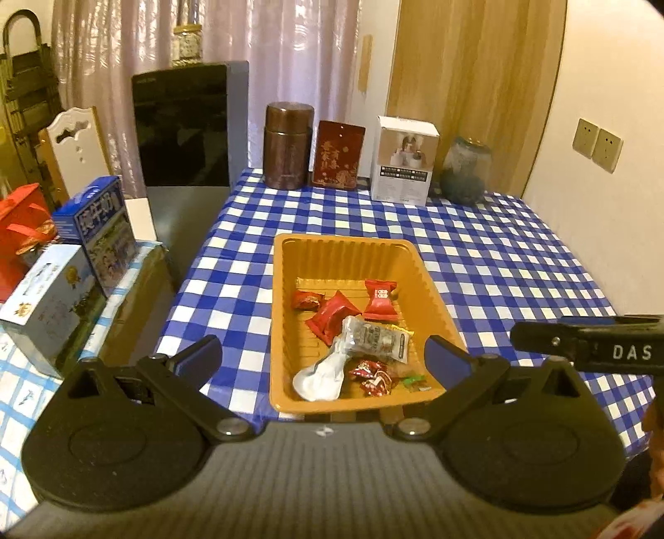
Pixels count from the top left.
[request] How far back from the lens is the blue-and-white checked tablecloth at x=477, y=249 in cm? Round it.
[reply] Maybe 59 cm.
[request] Tell me the distance from the viewpoint to pixel x=86, y=383. I need it in cm. Round it.
[reply] Around 7 cm.
[request] Do you think the brown canister at x=289, y=145 or the red candy at x=380, y=299 is closer to the camera?
[reply] The nearer one is the red candy.
[request] I'd like to know the distance between the brown canister at x=289, y=145 and the red candy at x=380, y=299. I need it in cm. Round it.
[reply] Somewhere around 42 cm.
[request] How far does the white pouch at x=322, y=375 sit from the blue-and-white checked tablecloth at x=477, y=249 in cm? Round it.
[reply] Straight line: 46 cm.
